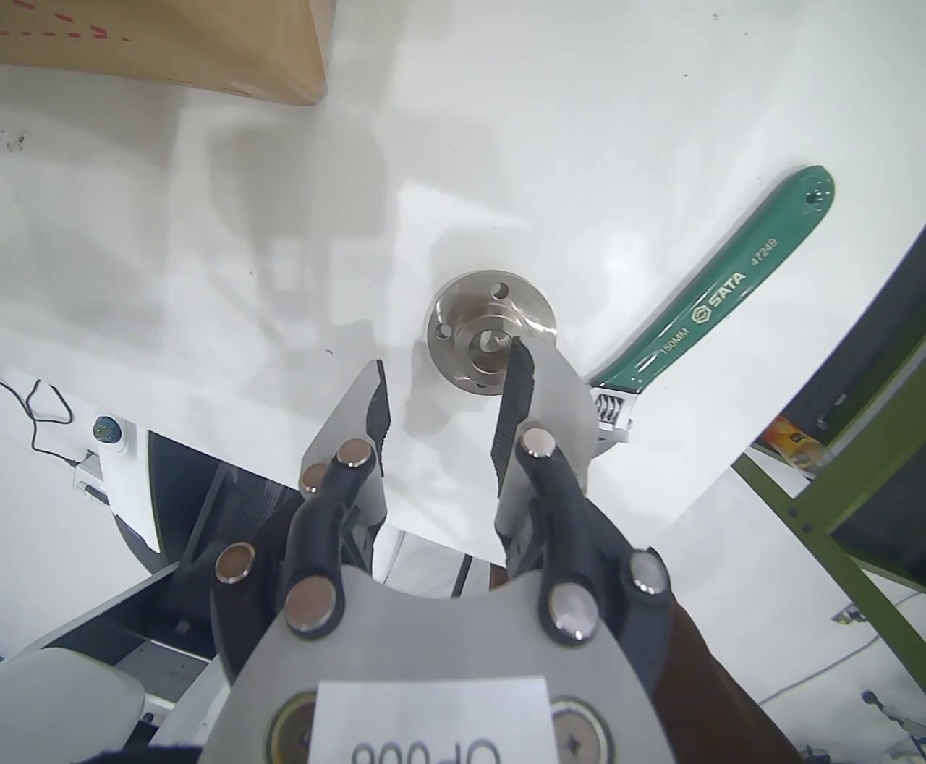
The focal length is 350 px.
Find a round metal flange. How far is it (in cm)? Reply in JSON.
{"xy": [493, 328], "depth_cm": 14.6}
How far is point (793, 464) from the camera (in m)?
0.602
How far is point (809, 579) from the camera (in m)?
1.059
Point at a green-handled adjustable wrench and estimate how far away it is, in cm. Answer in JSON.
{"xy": [717, 302], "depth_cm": 13.1}
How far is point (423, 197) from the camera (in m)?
0.137
